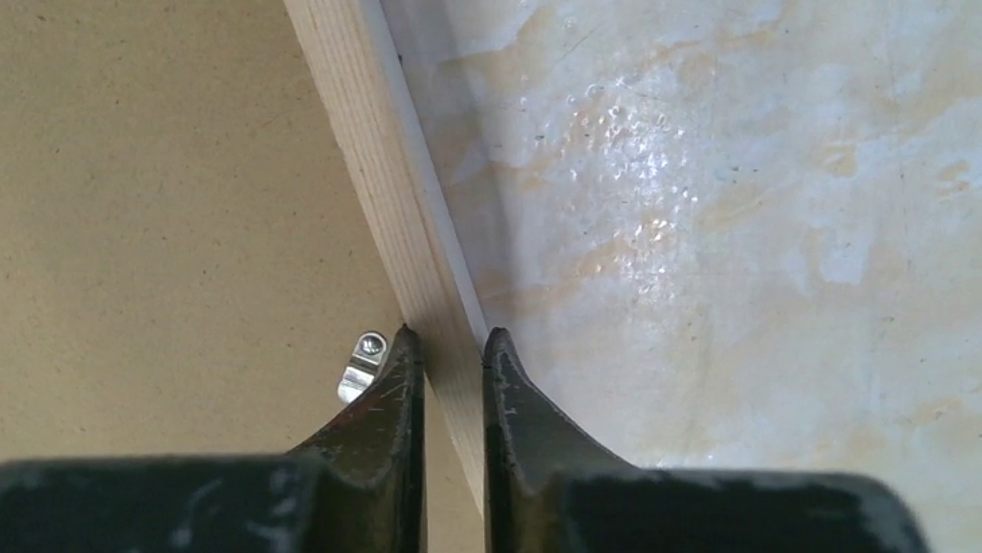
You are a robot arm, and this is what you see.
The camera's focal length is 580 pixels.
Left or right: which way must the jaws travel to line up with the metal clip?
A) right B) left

B

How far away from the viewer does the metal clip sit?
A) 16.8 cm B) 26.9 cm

A

